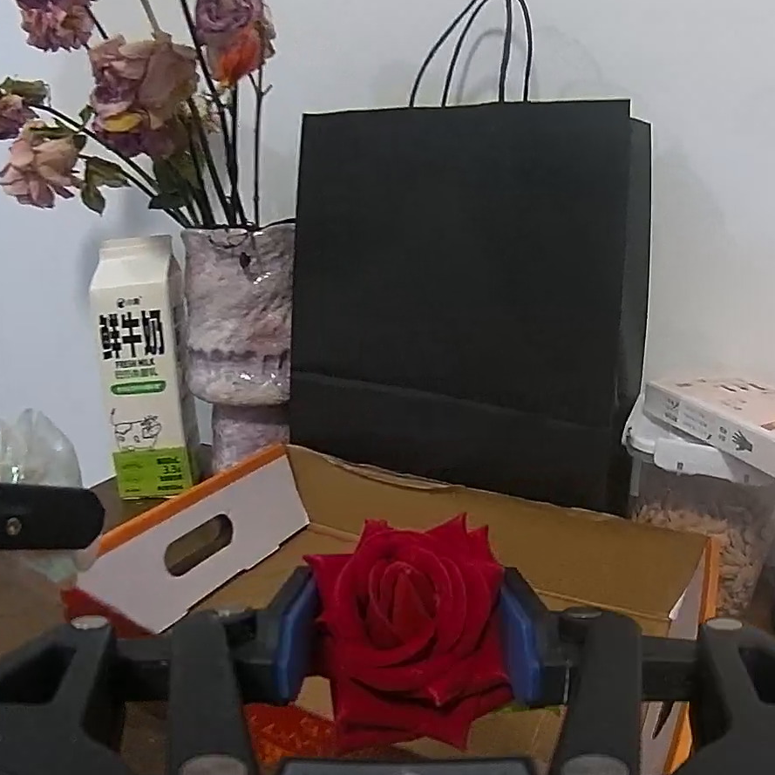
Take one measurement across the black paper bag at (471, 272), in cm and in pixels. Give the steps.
Actual size ≈ 25.2 cm
Endpoints: (463, 483), (478, 105)
Size in the image = sqrt((478 - 463)^2 + (483 - 105)^2) = 378 px
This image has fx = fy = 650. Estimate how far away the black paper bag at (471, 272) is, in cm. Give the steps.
Distance from the camera = focal length * actual size / size in the image = 650 * 25.2 / 378 = 43.3 cm
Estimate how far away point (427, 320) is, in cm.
43.0
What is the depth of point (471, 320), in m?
0.414
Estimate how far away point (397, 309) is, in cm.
43.9
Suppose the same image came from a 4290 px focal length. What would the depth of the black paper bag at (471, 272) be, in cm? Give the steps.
Distance from the camera = focal length * actual size / size in the image = 4290 * 25.2 / 378 = 286.0 cm
